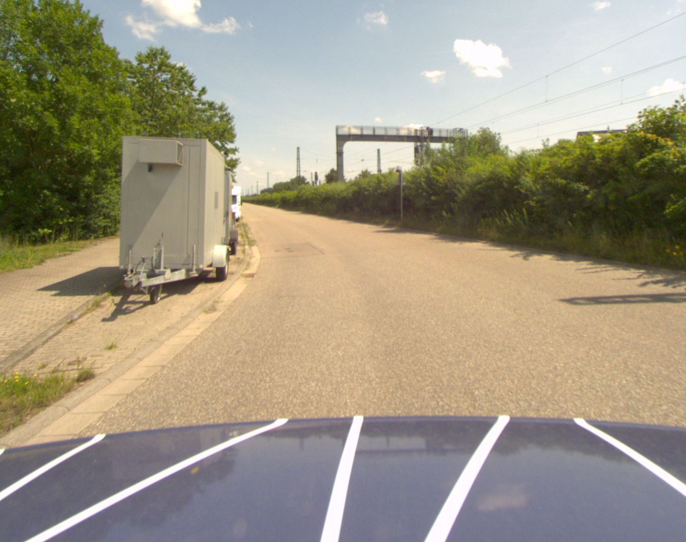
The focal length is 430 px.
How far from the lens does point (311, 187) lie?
4618 centimetres

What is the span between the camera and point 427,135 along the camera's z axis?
47.2 m

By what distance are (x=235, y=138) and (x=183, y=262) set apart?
22.6 m

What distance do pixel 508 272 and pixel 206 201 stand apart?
6201 millimetres

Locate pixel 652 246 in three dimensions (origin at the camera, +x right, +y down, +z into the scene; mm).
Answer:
(6253, -486, 8478)

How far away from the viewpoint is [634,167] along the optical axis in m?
8.97

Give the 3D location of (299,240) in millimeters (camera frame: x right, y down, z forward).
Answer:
(-1800, -1351, 18230)

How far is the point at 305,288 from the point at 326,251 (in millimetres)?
5473

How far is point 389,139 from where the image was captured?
47073 millimetres

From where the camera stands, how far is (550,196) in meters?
11.6

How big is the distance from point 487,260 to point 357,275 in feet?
11.5

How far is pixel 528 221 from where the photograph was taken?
11804 millimetres

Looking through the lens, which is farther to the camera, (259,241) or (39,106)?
(259,241)

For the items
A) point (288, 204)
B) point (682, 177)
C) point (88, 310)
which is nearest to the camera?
point (88, 310)

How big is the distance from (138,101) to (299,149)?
5532cm

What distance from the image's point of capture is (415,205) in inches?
839

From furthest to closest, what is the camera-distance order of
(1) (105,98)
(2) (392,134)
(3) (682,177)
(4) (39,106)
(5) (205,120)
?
(2) (392,134) > (5) (205,120) > (1) (105,98) > (4) (39,106) > (3) (682,177)

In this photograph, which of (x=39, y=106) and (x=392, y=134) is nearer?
(x=39, y=106)

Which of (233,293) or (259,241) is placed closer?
(233,293)

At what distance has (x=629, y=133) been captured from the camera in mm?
9028

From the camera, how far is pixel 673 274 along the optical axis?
7579mm

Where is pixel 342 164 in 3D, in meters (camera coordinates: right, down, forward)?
(-0.02, -11.73, 46.31)

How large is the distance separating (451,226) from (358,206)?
14.8m
